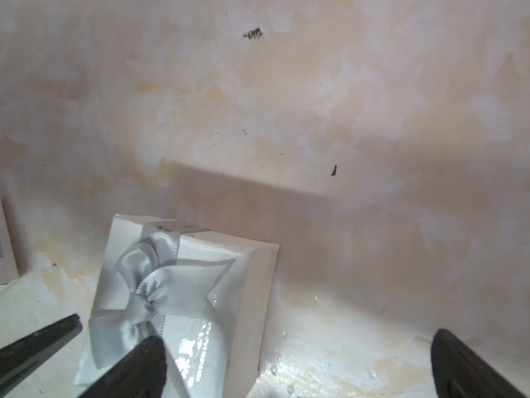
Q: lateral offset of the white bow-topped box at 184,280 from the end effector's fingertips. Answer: Left by 51 mm.
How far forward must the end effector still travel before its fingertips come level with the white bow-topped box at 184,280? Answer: 30 mm.
